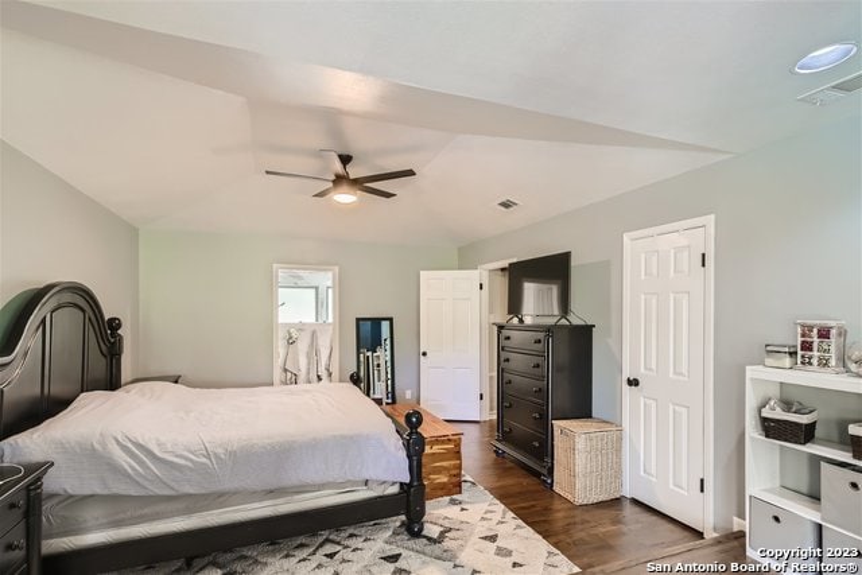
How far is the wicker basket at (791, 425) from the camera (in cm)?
222.3
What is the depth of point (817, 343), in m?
2.174
